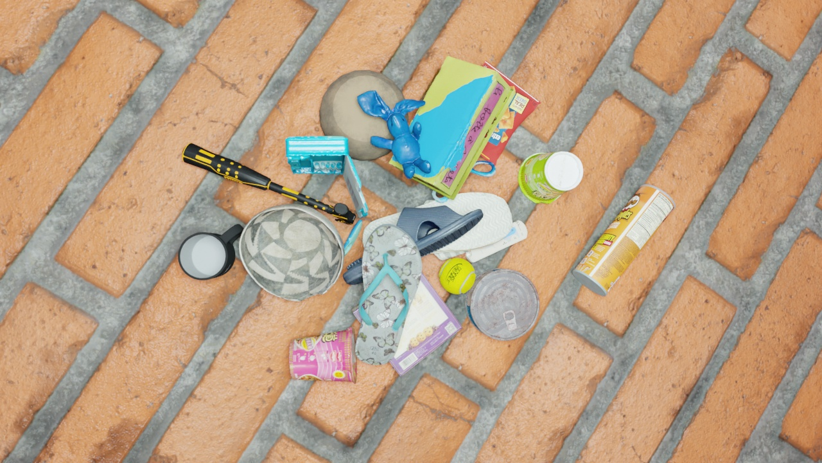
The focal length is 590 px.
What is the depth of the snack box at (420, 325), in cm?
106.8
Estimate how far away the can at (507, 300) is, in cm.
109.1
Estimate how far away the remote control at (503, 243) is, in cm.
110.6
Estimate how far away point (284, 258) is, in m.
0.974
